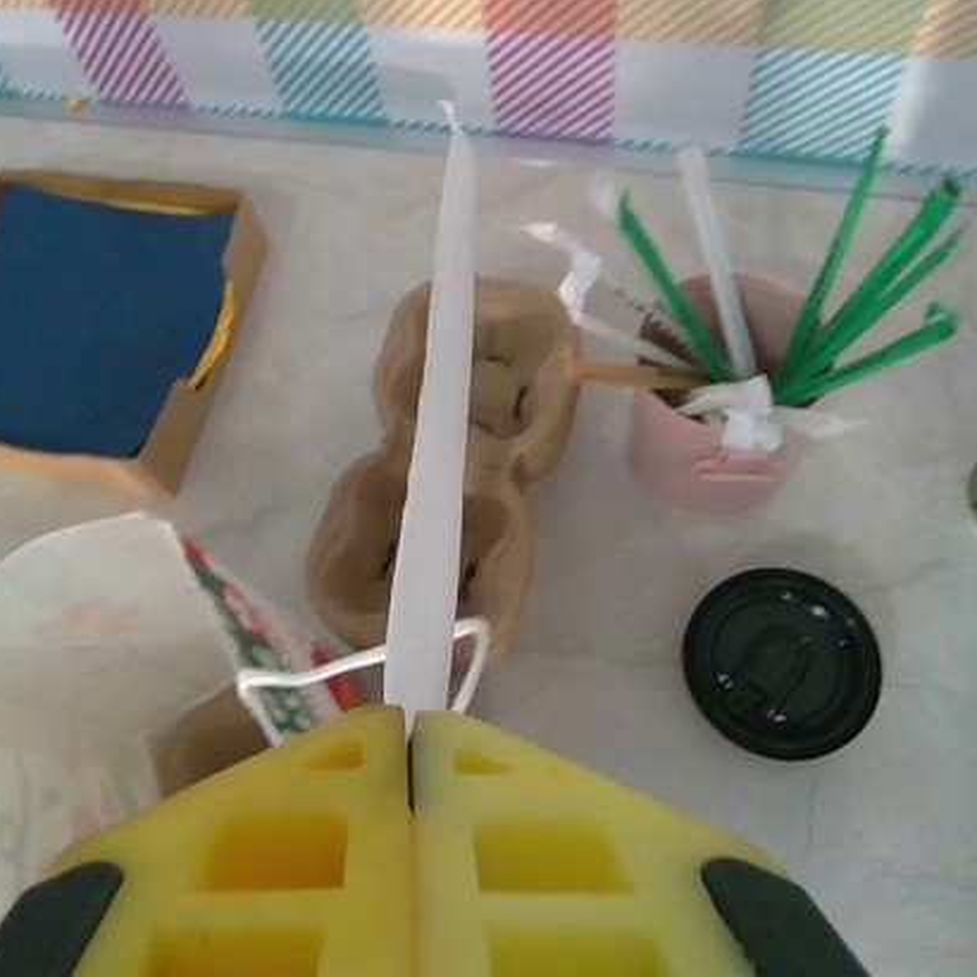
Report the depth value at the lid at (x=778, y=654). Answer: 0.465 m
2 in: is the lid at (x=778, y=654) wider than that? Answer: Yes
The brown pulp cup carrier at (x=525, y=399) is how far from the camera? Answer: 0.527 m
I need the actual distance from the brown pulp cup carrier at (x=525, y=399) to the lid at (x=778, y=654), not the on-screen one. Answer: 0.184 m
